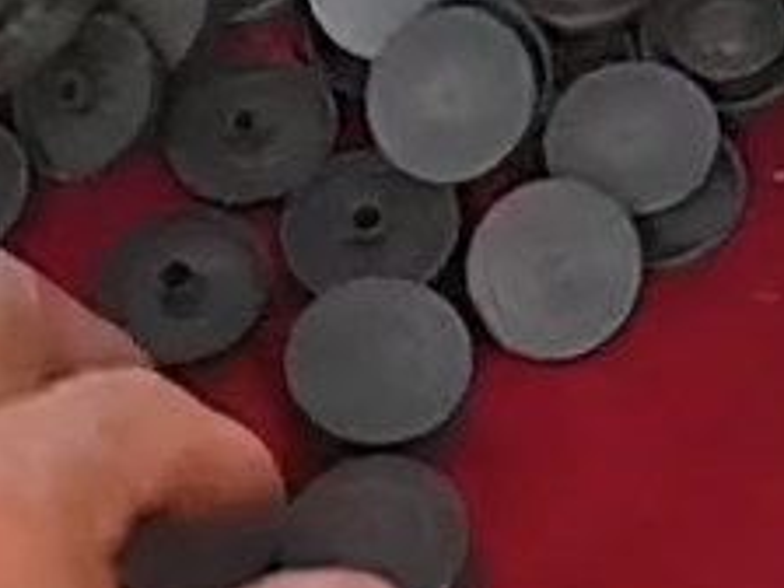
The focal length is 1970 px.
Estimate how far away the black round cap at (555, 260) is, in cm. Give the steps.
Endpoints: (553, 177), (553, 365)
Actual size ~ 3.5 cm
Size in the image = 365 - 177 = 188 px
Distance = focal length * actual size / size in the image = 1970 * 3.5 / 188 = 36.7 cm
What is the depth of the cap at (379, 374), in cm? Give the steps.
Endpoints: (283, 363), (474, 363)
Actual size ~ 3.5 cm
Size in the image = 474 - 283 = 191 px
Distance = focal length * actual size / size in the image = 1970 * 3.5 / 191 = 36.1 cm
